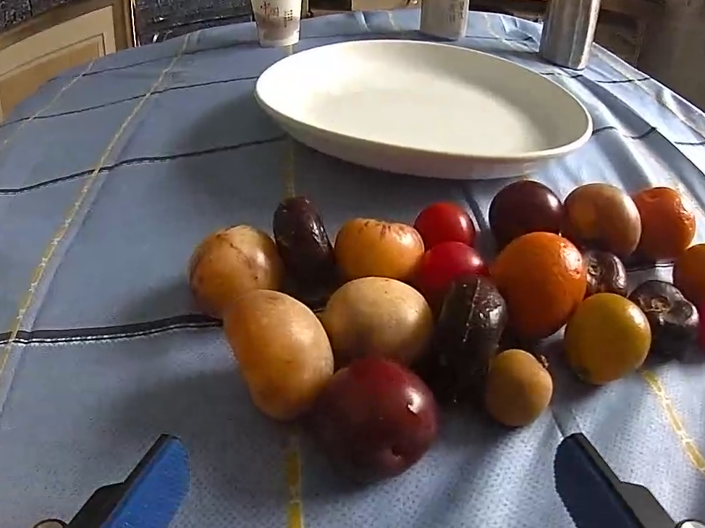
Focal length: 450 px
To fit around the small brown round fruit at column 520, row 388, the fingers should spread 26 mm.
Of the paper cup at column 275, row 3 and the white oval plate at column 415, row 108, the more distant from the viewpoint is the paper cup.
